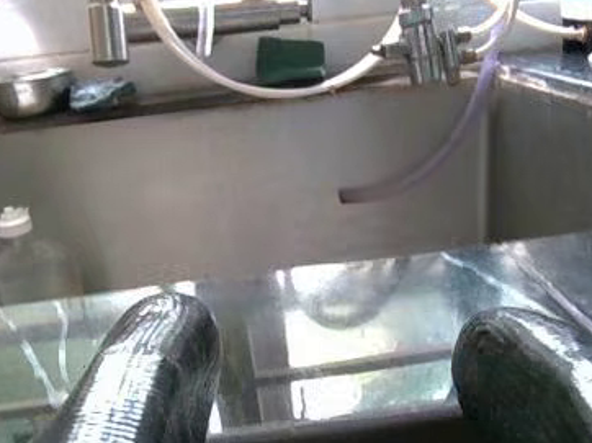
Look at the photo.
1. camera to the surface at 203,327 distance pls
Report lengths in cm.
9.6 cm.
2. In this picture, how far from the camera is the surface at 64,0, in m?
0.603 m.
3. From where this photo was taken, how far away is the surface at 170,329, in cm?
8.6 cm.
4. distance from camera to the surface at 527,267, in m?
0.200 m.
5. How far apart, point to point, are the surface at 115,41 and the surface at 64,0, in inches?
9.1 in.
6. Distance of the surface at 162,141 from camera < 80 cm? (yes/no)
Yes.
